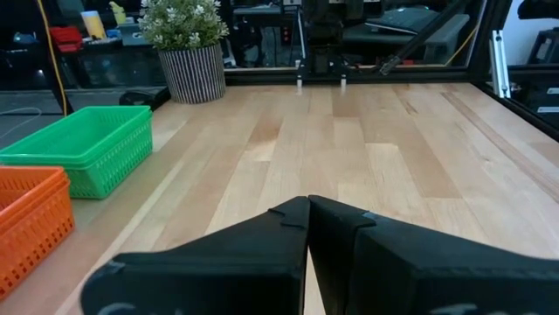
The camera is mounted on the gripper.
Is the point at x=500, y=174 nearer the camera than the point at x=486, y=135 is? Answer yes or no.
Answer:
Yes
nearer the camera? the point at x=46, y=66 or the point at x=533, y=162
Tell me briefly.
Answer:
The point at x=533, y=162, I think.
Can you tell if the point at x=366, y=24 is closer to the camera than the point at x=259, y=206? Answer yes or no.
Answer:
No
